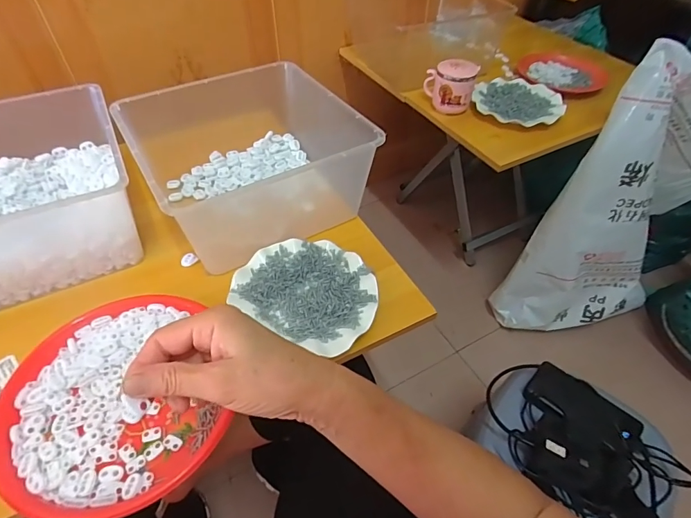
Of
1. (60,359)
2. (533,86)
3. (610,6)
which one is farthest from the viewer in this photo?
(610,6)

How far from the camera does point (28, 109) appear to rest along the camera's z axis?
617 millimetres

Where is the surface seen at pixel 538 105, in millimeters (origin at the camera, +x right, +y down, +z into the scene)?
(378, -300, 819)

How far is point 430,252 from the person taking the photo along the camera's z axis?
124.8 cm

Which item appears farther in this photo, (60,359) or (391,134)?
(391,134)

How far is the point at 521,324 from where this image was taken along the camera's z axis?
1024 mm

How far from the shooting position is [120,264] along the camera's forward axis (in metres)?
0.574

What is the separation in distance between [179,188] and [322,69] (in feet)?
1.764

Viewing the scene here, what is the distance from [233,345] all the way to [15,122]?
603 millimetres

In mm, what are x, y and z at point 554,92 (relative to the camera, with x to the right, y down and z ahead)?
(422, -336, 844)

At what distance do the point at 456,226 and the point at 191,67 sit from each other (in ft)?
2.556

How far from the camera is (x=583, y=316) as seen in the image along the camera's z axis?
100.4 centimetres

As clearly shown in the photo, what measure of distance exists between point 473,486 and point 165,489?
27.7cm

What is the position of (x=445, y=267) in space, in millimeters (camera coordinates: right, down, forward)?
(284, 24, 1182)

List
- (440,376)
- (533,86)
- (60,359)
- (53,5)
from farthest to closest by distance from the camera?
(440,376), (533,86), (53,5), (60,359)

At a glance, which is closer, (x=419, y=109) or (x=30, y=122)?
(x=30, y=122)

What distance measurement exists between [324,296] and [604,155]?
586 millimetres

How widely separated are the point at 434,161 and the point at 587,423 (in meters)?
0.747

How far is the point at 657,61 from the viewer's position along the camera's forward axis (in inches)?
25.70

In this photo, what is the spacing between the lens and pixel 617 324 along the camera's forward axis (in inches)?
39.64

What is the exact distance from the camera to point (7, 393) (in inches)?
17.16

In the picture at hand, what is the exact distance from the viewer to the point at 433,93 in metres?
0.834

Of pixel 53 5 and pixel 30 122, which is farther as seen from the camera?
pixel 53 5
